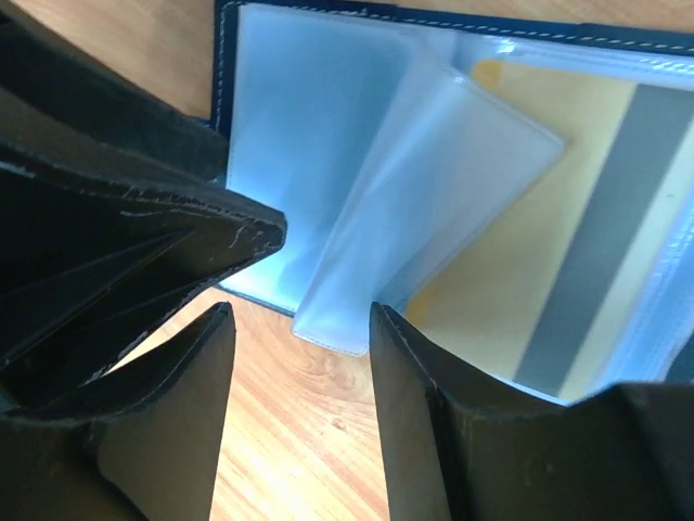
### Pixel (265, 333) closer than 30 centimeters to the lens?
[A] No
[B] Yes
[B]

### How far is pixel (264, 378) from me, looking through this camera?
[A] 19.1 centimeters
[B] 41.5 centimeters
[A]

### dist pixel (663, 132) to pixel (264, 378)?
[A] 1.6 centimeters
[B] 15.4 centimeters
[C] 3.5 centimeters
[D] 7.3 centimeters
[B]

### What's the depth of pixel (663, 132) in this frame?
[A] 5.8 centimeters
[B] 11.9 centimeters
[B]

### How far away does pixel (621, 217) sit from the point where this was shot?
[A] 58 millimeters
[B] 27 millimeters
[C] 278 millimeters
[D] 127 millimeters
[D]

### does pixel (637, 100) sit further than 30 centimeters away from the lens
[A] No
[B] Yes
[A]

